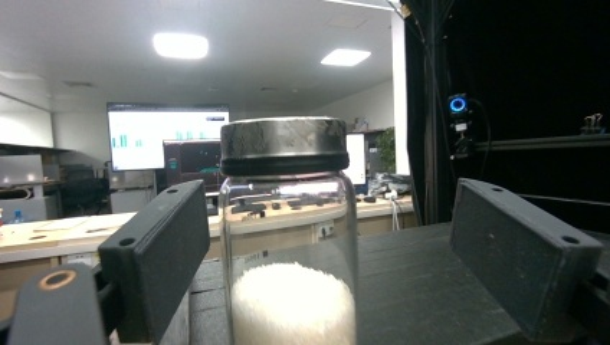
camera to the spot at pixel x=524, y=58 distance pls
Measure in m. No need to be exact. Looks like 0.96 m.
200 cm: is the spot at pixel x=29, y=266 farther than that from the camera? No
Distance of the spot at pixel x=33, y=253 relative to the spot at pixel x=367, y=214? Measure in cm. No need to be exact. approx 133 cm
